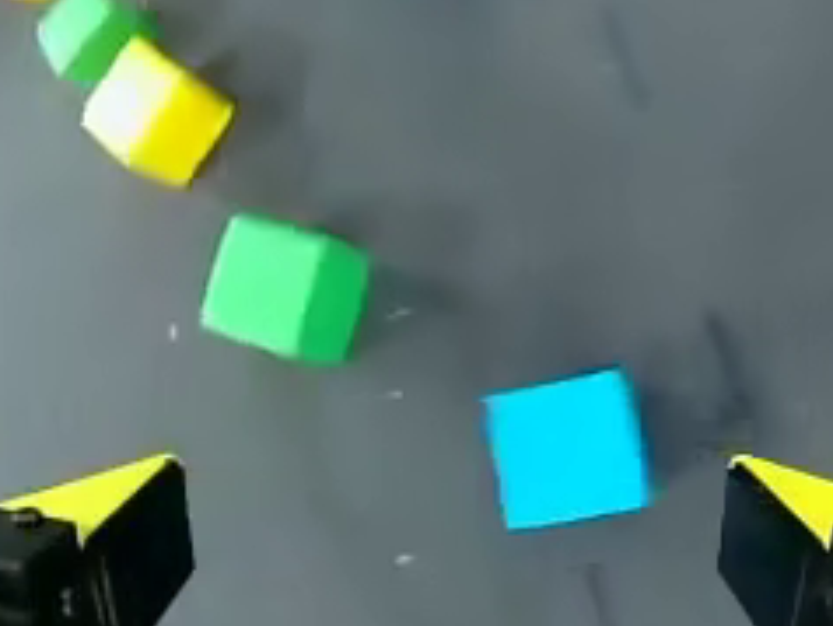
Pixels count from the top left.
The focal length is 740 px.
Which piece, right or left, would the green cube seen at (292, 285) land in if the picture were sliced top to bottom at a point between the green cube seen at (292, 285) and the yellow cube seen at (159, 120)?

Right

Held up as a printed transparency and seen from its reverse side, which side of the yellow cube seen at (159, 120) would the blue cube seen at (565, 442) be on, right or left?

Left

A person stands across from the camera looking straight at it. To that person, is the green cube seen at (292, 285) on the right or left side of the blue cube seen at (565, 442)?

Right

